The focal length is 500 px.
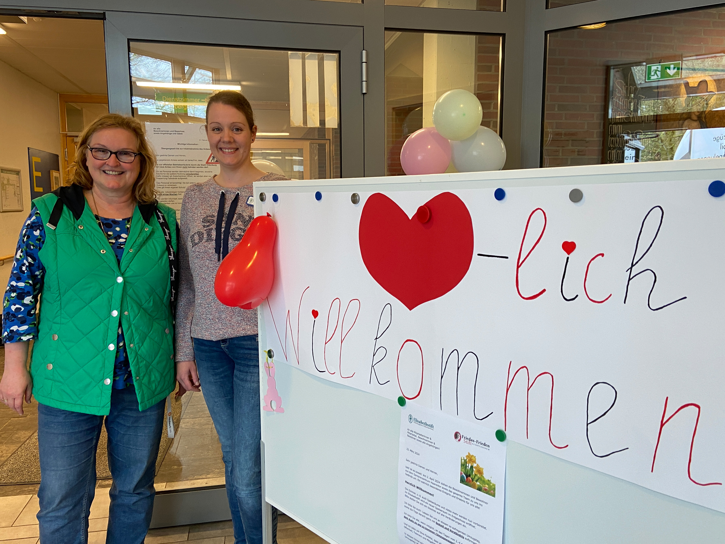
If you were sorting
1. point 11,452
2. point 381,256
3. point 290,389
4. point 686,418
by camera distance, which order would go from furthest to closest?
point 11,452 > point 290,389 > point 381,256 > point 686,418

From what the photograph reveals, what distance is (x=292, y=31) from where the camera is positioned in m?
2.02

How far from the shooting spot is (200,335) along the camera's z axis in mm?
1476

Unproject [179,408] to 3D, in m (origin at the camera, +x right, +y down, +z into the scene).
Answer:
(-0.84, 0.63, 2.29)

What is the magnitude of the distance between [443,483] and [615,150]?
1.84 metres

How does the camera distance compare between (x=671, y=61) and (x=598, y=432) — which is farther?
(x=671, y=61)

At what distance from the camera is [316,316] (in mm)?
1129

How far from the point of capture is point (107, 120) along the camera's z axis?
4.77 feet

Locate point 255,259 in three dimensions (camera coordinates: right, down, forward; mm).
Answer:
(-250, -29, 1167)

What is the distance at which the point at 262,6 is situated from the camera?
1.97m

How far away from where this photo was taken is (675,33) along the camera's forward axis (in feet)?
6.52

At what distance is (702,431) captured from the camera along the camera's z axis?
631 mm

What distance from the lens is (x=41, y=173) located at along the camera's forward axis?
20.0 feet

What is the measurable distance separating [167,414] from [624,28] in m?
2.36

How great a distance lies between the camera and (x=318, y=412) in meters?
1.16

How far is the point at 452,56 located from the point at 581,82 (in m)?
0.58

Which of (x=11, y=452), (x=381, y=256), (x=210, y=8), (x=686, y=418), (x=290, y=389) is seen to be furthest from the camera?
(x=11, y=452)

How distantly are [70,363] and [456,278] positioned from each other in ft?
3.75

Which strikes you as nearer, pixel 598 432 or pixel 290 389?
pixel 598 432

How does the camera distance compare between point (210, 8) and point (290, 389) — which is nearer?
point (290, 389)

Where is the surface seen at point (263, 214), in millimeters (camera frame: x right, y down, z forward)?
(-249, -145, 1254)

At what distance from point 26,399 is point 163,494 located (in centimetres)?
89

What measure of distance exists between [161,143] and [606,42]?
6.26 feet
